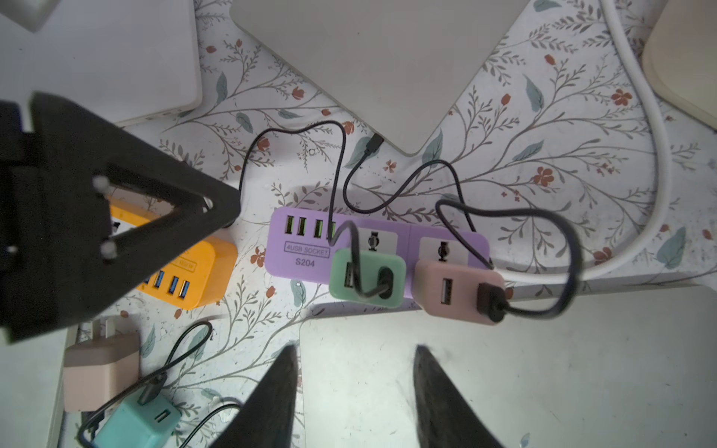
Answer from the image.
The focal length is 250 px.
Left or right of the gripper: the purple power strip at (300, 255)? Use a full sentence.
=> With respect to the fingers, the purple power strip at (300, 255) is located on the left.
Which ways, and how much each, should the gripper shift so its fingertips land on the black connector at (491, 304) (centimetres)? No need to be exact. Use a full sentence.
=> Relative to the jaws and in their own frame, the black connector at (491, 304) is 6 cm right, 0 cm up and 2 cm forward.
How much lateral travel brings the tool tip in line with the grey laptop at (394, 56) (centimetres)? No need to be exact. Use a full sentence.
=> Seen from the wrist camera, the grey laptop at (394, 56) is offset from the fingertips by 3 cm right.
how far ahead of the gripper tips is the purple power strip at (300, 255) along its axis
I need it in centimetres. No need to be exact. Use a full sentence.
=> For the fingertips to be even with the purple power strip at (300, 255), the arm must advance 9 cm.
